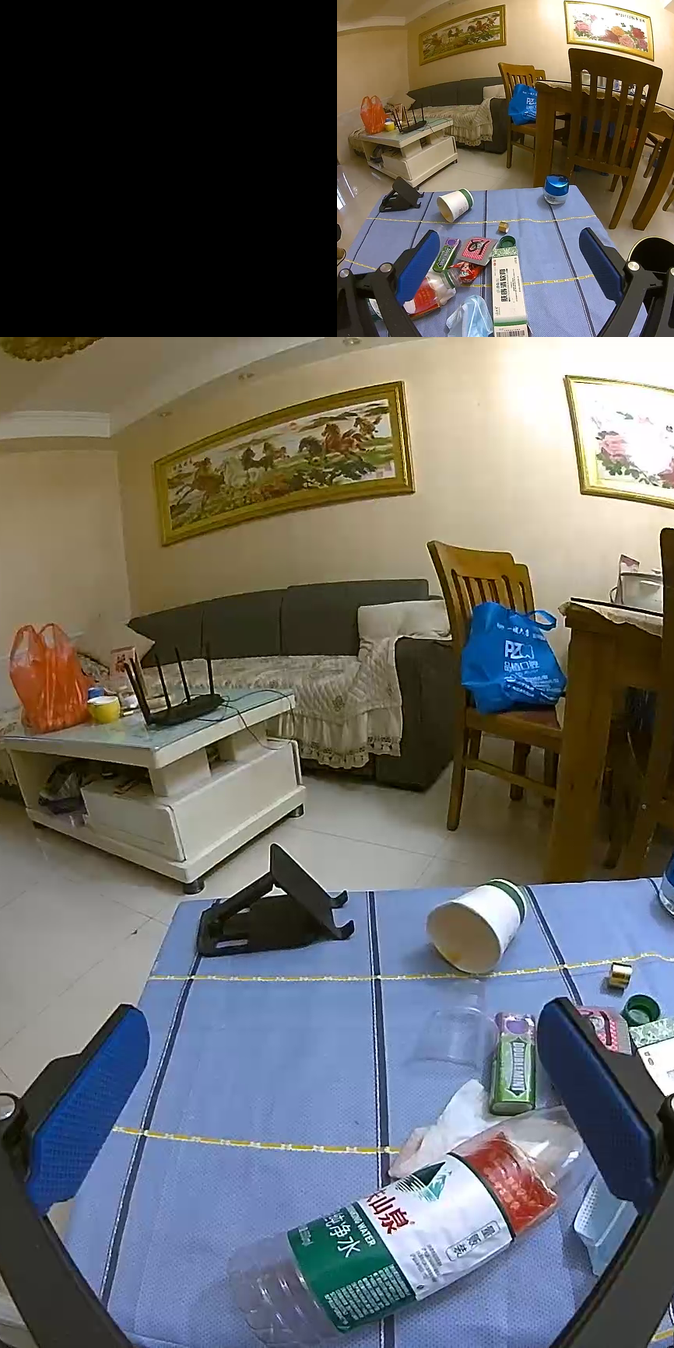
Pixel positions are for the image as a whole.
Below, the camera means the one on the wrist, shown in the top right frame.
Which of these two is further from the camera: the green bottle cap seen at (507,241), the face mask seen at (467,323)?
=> green bottle cap
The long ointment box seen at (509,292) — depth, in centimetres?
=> 21.7
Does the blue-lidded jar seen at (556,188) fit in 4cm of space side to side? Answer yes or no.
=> No
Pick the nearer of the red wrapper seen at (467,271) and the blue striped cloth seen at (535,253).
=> red wrapper
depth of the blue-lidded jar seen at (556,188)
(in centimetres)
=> 41.1
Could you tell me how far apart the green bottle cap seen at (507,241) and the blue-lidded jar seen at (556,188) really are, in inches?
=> 7.0
